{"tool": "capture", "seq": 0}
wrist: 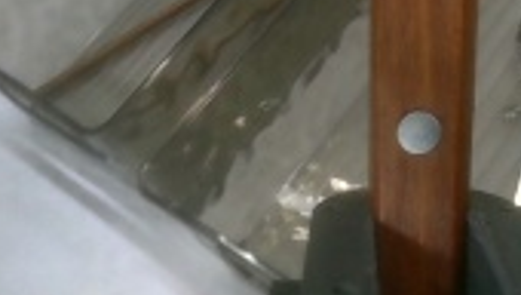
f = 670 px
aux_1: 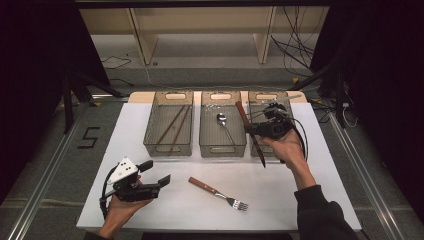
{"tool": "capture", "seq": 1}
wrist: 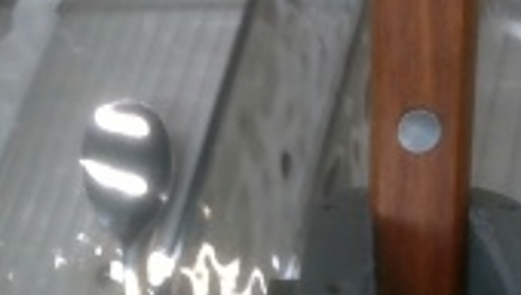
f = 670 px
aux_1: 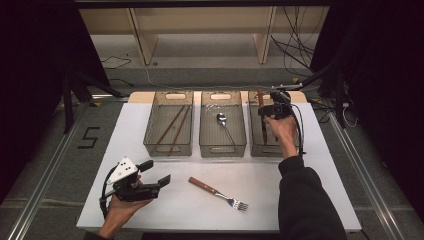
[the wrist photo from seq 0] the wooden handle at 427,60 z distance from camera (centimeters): 8
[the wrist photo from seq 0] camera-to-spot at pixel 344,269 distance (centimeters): 8
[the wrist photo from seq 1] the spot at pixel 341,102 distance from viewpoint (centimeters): 22
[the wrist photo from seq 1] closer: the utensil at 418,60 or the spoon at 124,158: utensil
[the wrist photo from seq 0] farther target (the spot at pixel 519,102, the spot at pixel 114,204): spot at pixel 114,204
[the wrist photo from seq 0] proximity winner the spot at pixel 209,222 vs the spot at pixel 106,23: spot at pixel 209,222
